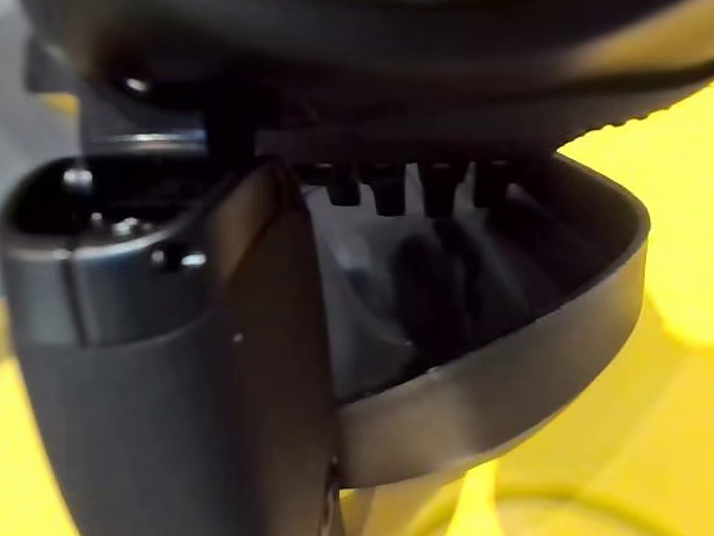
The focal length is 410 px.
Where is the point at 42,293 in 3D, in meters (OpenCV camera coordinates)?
(-0.031, 0.003, 0.042)

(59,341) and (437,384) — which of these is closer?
(59,341)

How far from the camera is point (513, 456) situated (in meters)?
0.124

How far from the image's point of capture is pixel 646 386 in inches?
4.85

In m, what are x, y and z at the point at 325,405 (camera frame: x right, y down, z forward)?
(-0.005, 0.024, 0.073)

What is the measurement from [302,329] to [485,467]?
9.2 centimetres

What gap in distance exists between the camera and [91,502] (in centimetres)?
5.1

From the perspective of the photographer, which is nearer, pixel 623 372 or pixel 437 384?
pixel 437 384

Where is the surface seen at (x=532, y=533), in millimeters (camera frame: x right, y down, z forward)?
(48, 72, 109)

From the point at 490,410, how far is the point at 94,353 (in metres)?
0.076

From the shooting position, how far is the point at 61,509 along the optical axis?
17.5 centimetres

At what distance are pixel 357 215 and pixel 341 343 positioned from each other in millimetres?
51

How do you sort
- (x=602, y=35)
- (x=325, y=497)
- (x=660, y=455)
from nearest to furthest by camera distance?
1. (x=602, y=35)
2. (x=325, y=497)
3. (x=660, y=455)

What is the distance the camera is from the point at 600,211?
0.119 meters

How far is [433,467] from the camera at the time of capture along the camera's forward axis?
8.8 cm

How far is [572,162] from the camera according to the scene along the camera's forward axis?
12.7 centimetres

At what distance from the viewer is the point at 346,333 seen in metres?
0.153

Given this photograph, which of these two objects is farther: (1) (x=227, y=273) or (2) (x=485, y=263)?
(2) (x=485, y=263)

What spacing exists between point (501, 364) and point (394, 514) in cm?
6.8

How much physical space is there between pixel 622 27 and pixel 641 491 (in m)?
0.117

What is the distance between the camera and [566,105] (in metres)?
0.054

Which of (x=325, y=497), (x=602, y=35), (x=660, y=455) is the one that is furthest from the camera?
(x=660, y=455)

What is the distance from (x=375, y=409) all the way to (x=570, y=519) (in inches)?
2.79
